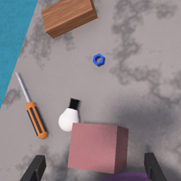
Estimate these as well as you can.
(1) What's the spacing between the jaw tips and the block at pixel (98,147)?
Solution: 2.5 cm
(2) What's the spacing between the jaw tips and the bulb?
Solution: 8.0 cm
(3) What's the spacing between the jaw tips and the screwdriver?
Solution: 12.6 cm
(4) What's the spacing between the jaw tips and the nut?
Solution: 13.2 cm
